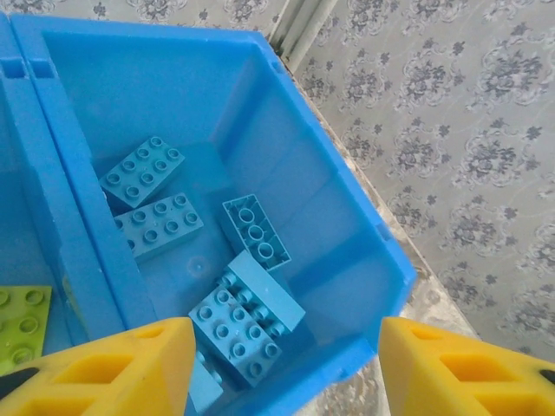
Distance from the jaw tips to the small teal lego located at column 147, row 169 along the approach axis? Round it. around 17 cm
to reach the blue bin located at column 212, row 91 the gripper should move how much each direction in its frame
Round it. 6 cm to the left, 4 cm up, 20 cm forward
Determine if the end effector, advanced 20 cm along its pointing direction, would still be short of the light blue brick located at column 258, row 294. True or false? false
Looking at the gripper, is the light blue brick located at column 258, row 294 off to its left or its right? left
Is the small teal lego located at column 147, row 169 further left than the gripper is? True or false? true
